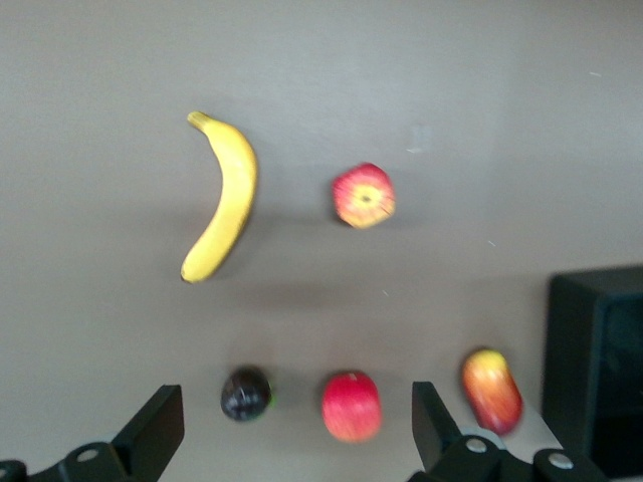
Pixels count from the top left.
Q: At which pixel can you see an apple, and how far away, in mm?
A: 364,195, 399mm
Q: Is a small dark fruit in the frame? Write 1 for yes and 0 for no.
A: 1
